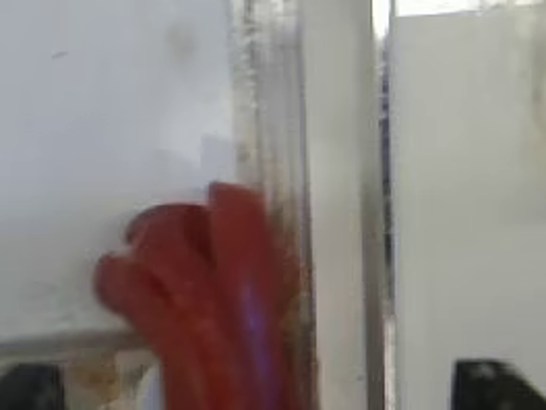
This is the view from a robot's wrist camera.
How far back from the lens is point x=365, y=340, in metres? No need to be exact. 0.29
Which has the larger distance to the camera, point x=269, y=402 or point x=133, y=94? point x=133, y=94
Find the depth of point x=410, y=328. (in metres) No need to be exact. 0.29
